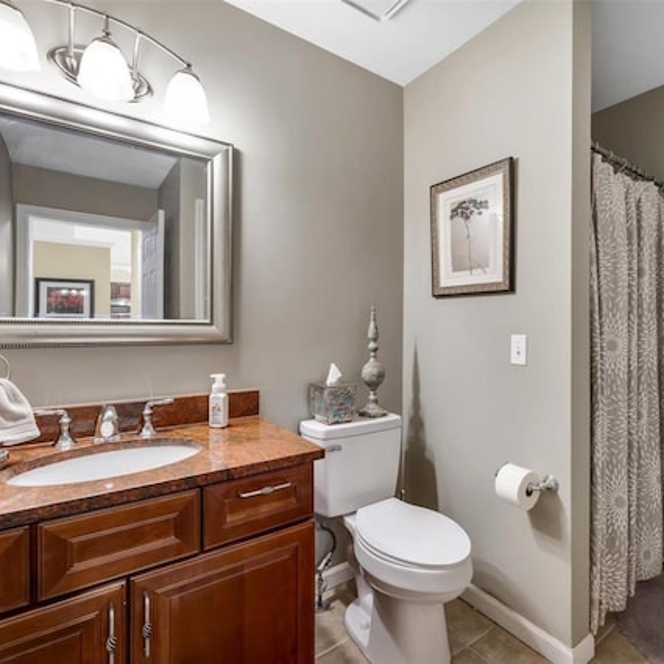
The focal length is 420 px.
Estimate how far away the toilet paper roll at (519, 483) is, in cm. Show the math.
Edge pixels: (495, 474), (538, 496)
Actual span: about 17.6 cm
Span in the image = sqrt((538 - 495)^2 + (496 - 474)^2) = 48 px
Depth = focal length * actual span / span in the image = 420 * 17.6 / 48 = 154.0 cm
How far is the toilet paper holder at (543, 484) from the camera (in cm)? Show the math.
Edge pixels: (525, 489), (558, 482)
Actual span: about 12.3 cm
Span in the image = sqrt((558 - 525)^2 + (489 - 482)^2) = 34 px
Depth = focal length * actual span / span in the image = 420 * 12.3 / 34 = 151.9 cm
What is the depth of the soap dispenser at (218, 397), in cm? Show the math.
Edge pixels: (218, 373), (218, 428)
Actual span: about 19.6 cm
Span in the image = 428 - 373 = 55 px
Depth = focal length * actual span / span in the image = 420 * 19.6 / 55 = 149.7 cm
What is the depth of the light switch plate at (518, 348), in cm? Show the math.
Edge pixels: (519, 334), (518, 365)
Actual span: about 12.6 cm
Span in the image = sqrt((519 - 518)^2 + (365 - 334)^2) = 31 px
Depth = focal length * actual span / span in the image = 420 * 12.6 / 31 = 170.7 cm
